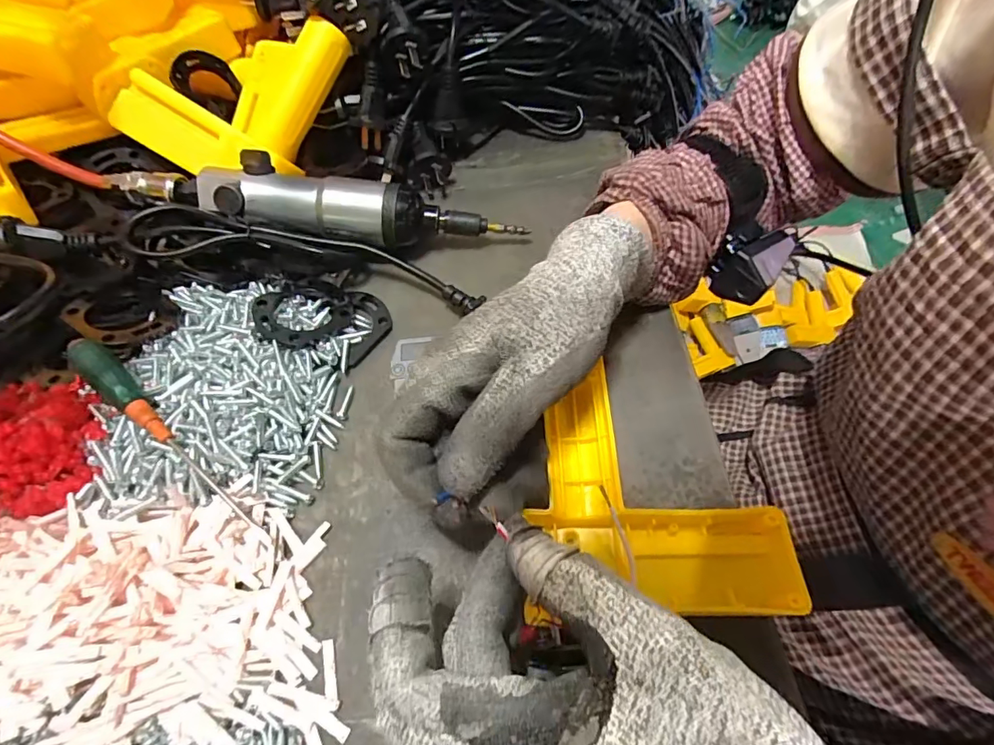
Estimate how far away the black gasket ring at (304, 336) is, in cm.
30.3
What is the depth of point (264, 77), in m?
0.319
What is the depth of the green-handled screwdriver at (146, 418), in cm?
24.3
